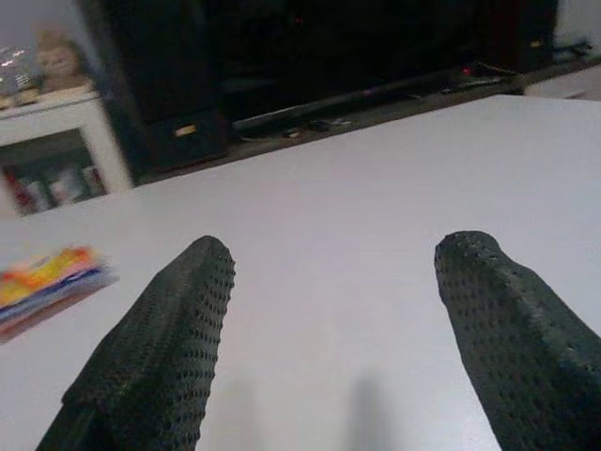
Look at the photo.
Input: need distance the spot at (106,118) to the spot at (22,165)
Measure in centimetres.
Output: about 25.1 centimetres
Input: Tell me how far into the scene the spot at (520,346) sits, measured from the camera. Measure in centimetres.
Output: about 6.5 centimetres
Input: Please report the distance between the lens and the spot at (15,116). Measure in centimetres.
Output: about 93.4 centimetres
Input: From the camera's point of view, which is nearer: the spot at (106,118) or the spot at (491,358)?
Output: the spot at (491,358)
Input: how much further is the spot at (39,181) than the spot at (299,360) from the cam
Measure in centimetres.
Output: about 83.1 centimetres
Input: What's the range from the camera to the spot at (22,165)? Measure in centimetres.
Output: about 100.5 centimetres
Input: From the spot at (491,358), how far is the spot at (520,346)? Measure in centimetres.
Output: about 1.1 centimetres
